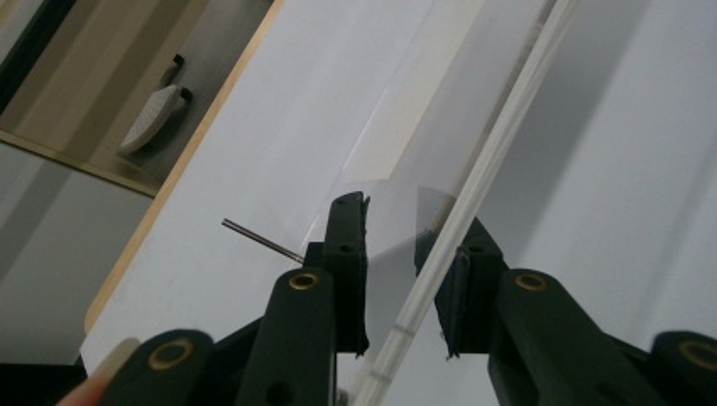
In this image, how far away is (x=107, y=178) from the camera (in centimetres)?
126.7

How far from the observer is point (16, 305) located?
1.162 meters

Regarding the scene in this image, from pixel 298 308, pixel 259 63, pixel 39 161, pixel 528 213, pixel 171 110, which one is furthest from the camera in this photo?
pixel 171 110

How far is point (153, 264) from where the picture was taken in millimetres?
411

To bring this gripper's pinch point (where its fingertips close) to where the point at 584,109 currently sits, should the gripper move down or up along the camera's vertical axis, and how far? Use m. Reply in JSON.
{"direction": "up", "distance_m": 0.067}

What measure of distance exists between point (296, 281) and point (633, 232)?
20.2 centimetres

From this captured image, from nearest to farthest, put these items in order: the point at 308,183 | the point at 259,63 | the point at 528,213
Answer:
the point at 528,213 < the point at 308,183 < the point at 259,63

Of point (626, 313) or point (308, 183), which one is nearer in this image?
point (626, 313)

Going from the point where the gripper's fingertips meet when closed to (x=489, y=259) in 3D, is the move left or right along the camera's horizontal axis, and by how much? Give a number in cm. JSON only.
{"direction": "right", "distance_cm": 1.8}

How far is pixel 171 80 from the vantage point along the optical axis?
1970mm

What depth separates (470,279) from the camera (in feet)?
0.257

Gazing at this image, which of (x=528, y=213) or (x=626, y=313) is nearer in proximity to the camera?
(x=626, y=313)

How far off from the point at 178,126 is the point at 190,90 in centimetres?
20.0

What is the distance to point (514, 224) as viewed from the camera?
0.750 ft

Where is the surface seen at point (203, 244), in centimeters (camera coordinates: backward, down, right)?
(-37.8, 4.2, -16.0)

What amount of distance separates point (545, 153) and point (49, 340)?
165.5cm

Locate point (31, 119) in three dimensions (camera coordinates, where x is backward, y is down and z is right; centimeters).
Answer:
(-108.5, -25.0, -97.6)

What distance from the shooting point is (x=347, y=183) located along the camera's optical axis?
0.306m

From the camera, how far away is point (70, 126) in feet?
3.801

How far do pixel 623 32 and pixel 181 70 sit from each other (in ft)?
6.974

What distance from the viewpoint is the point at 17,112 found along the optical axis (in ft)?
3.466

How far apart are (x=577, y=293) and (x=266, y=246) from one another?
24.2 centimetres

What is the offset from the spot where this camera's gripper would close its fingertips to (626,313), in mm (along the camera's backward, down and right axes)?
(-72, 49, 127)

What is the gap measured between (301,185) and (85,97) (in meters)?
1.210

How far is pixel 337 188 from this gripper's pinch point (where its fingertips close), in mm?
202

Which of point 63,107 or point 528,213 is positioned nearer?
point 528,213

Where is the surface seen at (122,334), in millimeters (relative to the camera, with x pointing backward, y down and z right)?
(-396, 142, -257)
